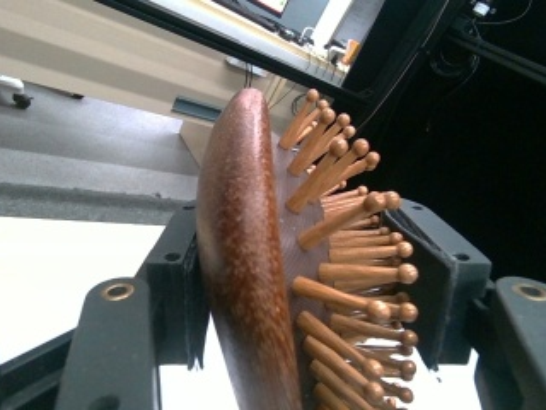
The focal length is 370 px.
Depth-wise, which is further back, the point at (21, 267) or the point at (191, 50)? the point at (191, 50)
Where along the depth axis is the point at (188, 31), counting from the camera in mm? 885 mm from the camera.
Work out how far the point at (258, 234) is from the point at (410, 128). In mm, please. approx 1490 mm
Find the depth of the point at (505, 105). In mm, please. Maybe 1184 mm.
For this photo, is the point at (258, 234) or the point at (410, 128) closer to the camera? I'd say the point at (258, 234).
